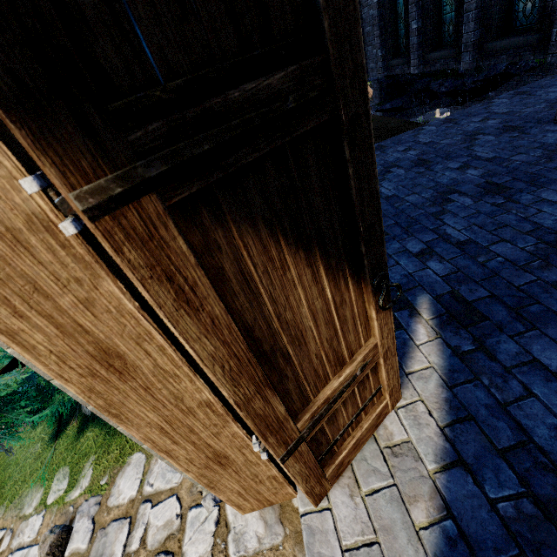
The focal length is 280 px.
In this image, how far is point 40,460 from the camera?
2568 millimetres

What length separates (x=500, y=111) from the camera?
522 centimetres

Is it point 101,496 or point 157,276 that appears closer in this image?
point 157,276

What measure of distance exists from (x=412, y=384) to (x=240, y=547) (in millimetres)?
1390

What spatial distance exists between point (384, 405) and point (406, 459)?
291 mm

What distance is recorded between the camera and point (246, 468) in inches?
51.9

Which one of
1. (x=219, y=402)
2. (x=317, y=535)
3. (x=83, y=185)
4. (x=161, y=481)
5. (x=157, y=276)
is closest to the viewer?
(x=83, y=185)

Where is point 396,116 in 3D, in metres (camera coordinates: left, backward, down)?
(-7.11, -16.80, -9.79)

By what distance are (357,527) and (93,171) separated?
6.14ft

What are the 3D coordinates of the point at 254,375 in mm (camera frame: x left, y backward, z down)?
(77, -898, 313)

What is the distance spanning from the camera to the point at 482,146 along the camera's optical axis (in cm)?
433

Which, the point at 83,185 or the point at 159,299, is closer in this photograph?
the point at 83,185

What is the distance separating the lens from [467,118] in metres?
5.49

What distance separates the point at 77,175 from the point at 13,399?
2.71 meters

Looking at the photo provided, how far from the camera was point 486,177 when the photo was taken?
3590 millimetres

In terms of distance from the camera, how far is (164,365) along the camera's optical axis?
855 millimetres

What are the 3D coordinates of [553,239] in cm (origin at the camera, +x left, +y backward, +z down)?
(-243, -246, -34)

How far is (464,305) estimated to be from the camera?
2.23 meters

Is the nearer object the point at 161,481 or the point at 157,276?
the point at 157,276

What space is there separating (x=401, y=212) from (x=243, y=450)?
3347 mm

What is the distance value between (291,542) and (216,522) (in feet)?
1.55

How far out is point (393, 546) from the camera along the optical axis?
133cm

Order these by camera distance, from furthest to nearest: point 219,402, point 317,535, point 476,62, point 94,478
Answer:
point 476,62, point 94,478, point 317,535, point 219,402
